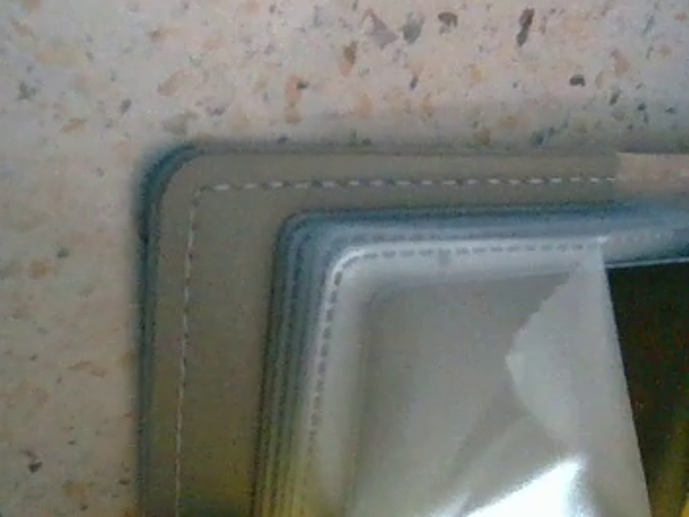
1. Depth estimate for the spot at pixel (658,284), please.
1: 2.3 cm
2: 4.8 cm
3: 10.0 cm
3
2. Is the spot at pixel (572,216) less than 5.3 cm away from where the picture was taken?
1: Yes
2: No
2
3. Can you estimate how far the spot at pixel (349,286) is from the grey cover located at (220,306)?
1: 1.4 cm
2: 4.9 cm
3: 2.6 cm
1
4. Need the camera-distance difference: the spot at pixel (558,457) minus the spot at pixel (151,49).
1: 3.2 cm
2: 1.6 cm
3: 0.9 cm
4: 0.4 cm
1
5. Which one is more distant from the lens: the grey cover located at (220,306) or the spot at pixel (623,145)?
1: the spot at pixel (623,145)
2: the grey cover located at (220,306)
1
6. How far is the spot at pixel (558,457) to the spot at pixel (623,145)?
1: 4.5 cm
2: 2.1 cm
1
